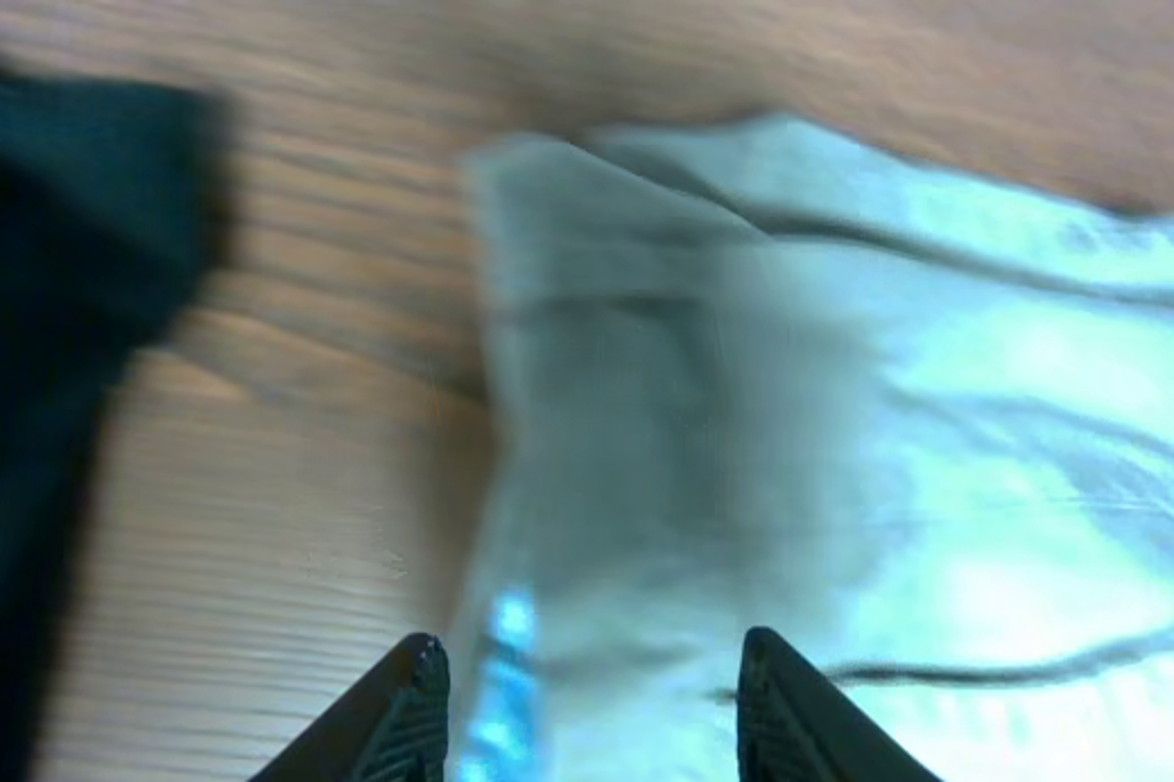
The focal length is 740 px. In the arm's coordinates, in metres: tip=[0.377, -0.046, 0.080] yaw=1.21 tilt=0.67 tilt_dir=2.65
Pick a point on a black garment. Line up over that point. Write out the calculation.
Black garment: pixel (35, 177)
Spot straight below the gripper: (535, 617)
Gap right in the image ≈ -0.109 m
Gap up in the image ≈ 0.090 m
Image right, in the arm's axes = (cos(yaw), sin(yaw)) = (cos(1.21), sin(1.21)) = (0.353, 0.936)
Image up, in the arm's axes = (-sin(yaw), cos(yaw)) = (-0.936, 0.353)
Move = gap right × image right + gap up × image up = -0.109 × (0.353, 0.936) + 0.090 × (-0.936, 0.353) = (-0.123, -0.070) m
New position = tip + move = (0.377, -0.046) + (-0.123, -0.070) = (0.254, -0.116) m
Distance to move = √((-0.123)² + (-0.070)²) = 0.142 m
Lined up before moving (within 0.02 m)? 0.142 ≥ 0.02, so no
